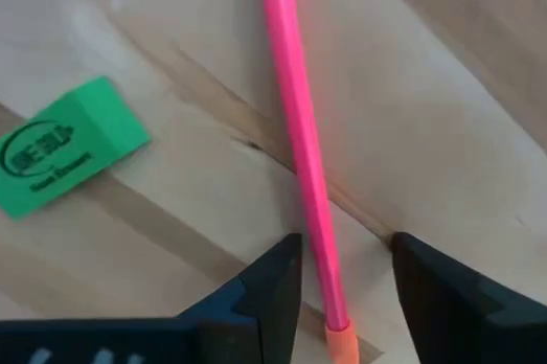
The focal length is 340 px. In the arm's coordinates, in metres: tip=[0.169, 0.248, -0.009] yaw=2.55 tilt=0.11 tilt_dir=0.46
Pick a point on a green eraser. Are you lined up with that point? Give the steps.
Green eraser: at (63, 146)
Where the gripper would land: (352, 245)
Gap right in the image ≈ -0.080 m
Gap up in the image ≈ 0.034 m
Image right, in the arm's axes = (cos(yaw), sin(yaw)) = (cos(2.55), sin(2.55)) = (-0.830, 0.558)
Image up, in the arm's axes = (-sin(yaw), cos(yaw)) = (-0.558, -0.830)
Move = gap right × image right + gap up × image up = -0.080 × (-0.830, 0.558) + 0.034 × (-0.558, -0.830) = (0.047, -0.073) m
Goal = tip + move = (0.169, 0.248) + (0.047, -0.073) = (0.216, 0.175) m
Distance to move = √(0.047² + (-0.073)²) = 0.087 m
Lined up (within 0.02 m)? 0.087 ≥ 0.02, so no
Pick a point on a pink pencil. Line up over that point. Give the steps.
Pink pencil: at (305, 178)
Where the gripper would land: (352, 245)
Gap right in the image ≈ -0.015 m
Gap up in the image ≈ 0.025 m
Image right, in the arm's axes = (cos(yaw), sin(yaw)) = (cos(2.55), sin(2.55)) = (-0.830, 0.558)
Image up, in the arm's axes = (-sin(yaw), cos(yaw)) = (-0.558, -0.830)
Move = gap right × image right + gap up × image up = -0.015 × (-0.830, 0.558) + 0.025 × (-0.558, -0.830) = (-0.002, -0.029) m
Goal = tip + move = (0.169, 0.248) + (-0.002, -0.029) = (0.167, 0.219) m
Distance to move = √((-0.002)² + (-0.029)²) = 0.029 m
Lined up already (within 0.02 m)? 0.029 ≥ 0.02, so no
